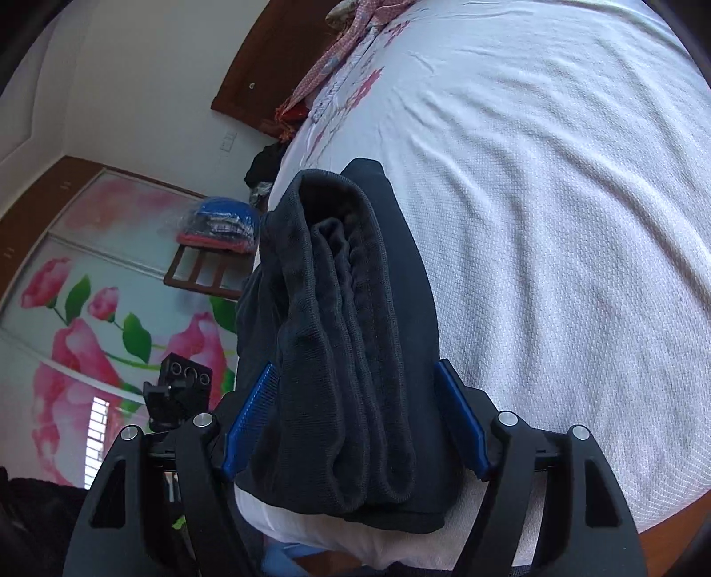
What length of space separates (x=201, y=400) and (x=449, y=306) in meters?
0.368

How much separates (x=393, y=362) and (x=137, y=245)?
206.5 centimetres

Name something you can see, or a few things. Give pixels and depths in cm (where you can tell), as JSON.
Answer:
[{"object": "pants", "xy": [346, 333]}, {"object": "blue bag", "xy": [217, 231], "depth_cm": 134.4}, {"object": "wooden headboard", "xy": [276, 58]}, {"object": "floral wardrobe door", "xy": [89, 310]}]

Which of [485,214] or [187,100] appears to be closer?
[485,214]

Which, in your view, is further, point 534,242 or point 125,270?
point 125,270

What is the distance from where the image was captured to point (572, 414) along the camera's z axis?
0.066 metres

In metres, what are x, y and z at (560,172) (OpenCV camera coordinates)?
(0.091, -0.055, 0.087)

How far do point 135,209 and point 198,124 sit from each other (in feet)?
2.734

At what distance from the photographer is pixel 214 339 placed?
150.0 cm

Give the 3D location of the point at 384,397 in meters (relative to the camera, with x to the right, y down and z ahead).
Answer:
(0.012, 0.040, 0.104)

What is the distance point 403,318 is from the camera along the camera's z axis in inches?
4.88

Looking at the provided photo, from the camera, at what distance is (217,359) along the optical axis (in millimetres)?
1431

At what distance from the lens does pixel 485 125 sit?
0.132 meters

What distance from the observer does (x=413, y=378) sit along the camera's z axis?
109 mm

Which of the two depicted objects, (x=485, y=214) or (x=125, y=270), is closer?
(x=485, y=214)

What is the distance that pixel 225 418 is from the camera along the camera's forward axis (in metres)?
0.077

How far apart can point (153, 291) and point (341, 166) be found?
5.307 feet

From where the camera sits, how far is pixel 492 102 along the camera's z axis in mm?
128
